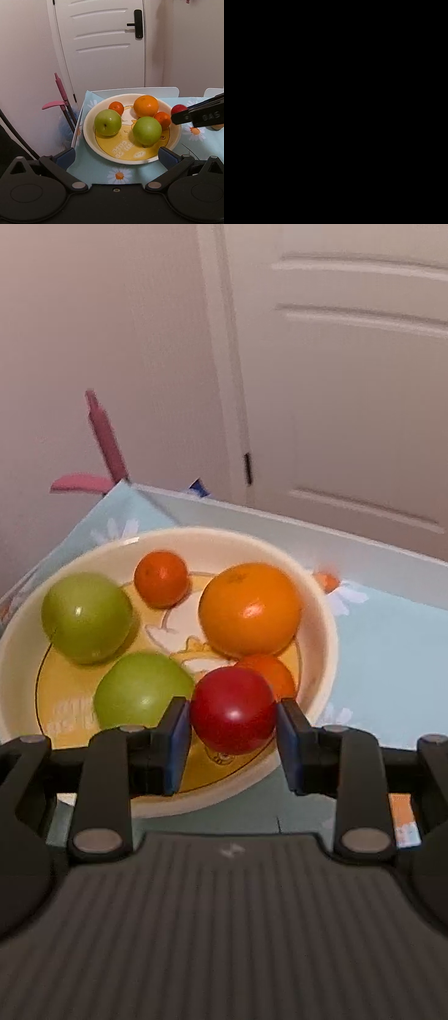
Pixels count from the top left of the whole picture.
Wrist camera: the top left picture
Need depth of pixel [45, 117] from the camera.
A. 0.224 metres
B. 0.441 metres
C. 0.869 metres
C. 0.869 metres
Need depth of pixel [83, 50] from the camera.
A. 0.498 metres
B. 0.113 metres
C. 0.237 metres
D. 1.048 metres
D. 1.048 metres
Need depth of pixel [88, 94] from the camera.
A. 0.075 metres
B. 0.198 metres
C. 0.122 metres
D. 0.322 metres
D. 0.322 metres
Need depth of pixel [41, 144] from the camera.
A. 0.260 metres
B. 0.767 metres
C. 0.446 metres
B. 0.767 metres
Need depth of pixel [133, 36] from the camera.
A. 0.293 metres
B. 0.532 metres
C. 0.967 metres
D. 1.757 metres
C. 0.967 metres
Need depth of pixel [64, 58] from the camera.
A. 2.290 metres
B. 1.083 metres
B. 1.083 metres
